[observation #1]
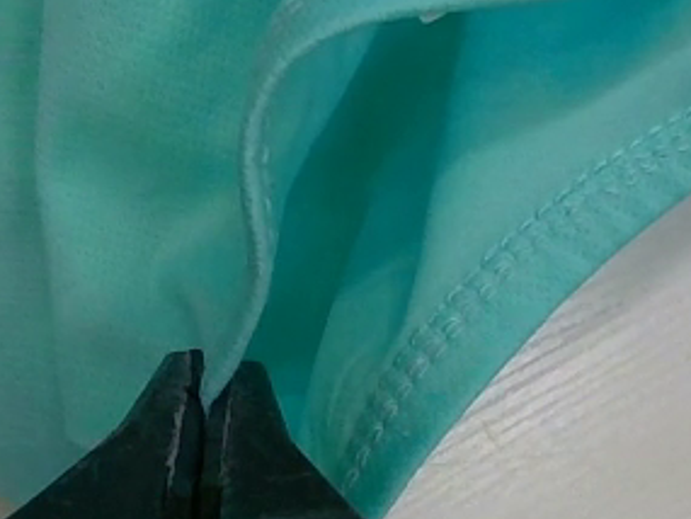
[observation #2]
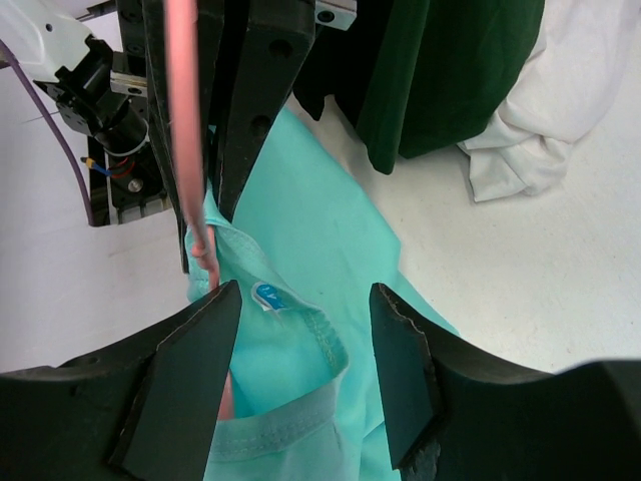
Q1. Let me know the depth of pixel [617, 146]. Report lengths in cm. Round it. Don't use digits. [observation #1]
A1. sixteen centimetres

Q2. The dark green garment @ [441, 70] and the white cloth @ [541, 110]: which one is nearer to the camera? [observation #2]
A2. the dark green garment

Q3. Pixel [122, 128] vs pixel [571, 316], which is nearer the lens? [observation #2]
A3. pixel [571, 316]

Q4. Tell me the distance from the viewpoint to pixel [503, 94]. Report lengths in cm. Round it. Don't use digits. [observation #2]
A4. thirty-four centimetres

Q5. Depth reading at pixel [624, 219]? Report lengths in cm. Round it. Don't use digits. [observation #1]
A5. fifteen centimetres

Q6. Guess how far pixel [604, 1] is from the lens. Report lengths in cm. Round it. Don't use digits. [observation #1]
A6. sixteen centimetres

